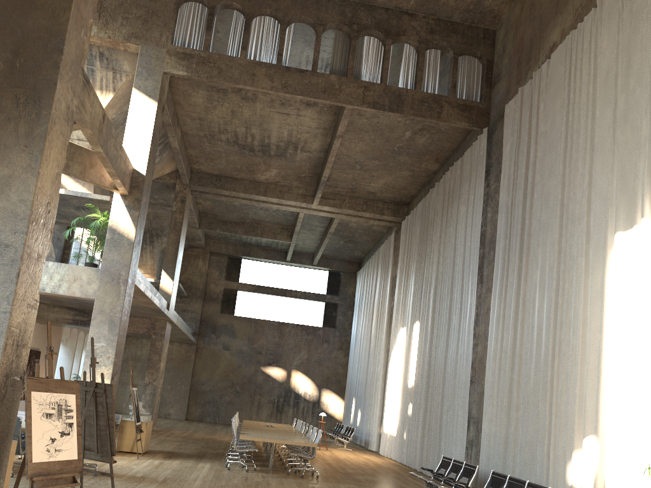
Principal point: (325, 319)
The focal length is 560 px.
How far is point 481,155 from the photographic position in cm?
1379

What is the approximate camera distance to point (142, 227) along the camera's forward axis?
13.0m

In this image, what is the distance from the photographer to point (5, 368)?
17.7 feet

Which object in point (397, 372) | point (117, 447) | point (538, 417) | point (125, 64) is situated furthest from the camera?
point (397, 372)

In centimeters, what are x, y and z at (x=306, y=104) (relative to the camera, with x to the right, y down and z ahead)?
(-50, -571, 1483)

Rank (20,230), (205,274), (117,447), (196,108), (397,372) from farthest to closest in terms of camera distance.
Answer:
(205,274), (397,372), (196,108), (117,447), (20,230)

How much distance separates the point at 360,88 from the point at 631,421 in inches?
393

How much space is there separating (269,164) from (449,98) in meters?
7.09

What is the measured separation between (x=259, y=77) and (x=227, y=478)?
9188 millimetres

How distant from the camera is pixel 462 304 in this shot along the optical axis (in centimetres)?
1379

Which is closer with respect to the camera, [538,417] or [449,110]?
[538,417]

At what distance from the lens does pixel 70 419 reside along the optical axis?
570 cm

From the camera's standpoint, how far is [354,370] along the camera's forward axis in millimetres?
26994

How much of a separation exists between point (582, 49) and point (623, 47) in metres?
1.33

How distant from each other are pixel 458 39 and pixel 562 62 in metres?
4.72

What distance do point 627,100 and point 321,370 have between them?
22.6 metres

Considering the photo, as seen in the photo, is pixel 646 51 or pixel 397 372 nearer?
pixel 646 51

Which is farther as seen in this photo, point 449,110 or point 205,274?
point 205,274

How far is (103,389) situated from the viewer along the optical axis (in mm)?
7275

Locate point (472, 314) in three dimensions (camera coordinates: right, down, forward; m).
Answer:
(3.42, -0.11, 13.05)

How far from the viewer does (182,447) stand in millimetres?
15314

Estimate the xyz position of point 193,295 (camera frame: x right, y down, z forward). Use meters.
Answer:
(-6.79, -1.25, 28.74)

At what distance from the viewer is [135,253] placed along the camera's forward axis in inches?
498
